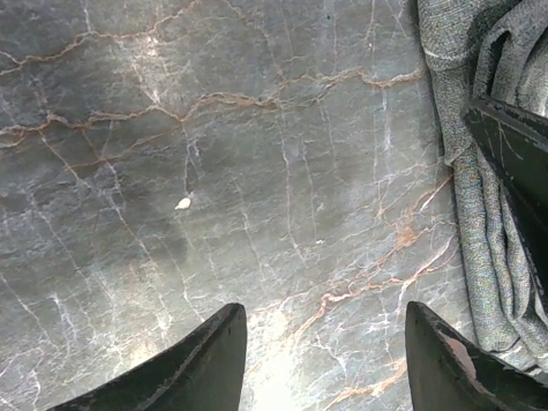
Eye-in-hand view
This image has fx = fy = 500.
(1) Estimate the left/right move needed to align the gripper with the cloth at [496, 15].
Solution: That's 66 mm right.
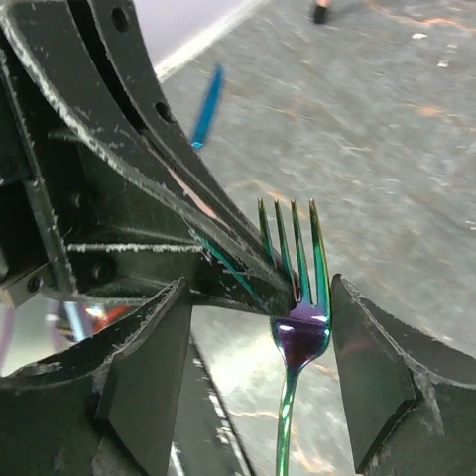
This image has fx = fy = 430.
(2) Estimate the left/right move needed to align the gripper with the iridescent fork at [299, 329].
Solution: That's 14 mm right.
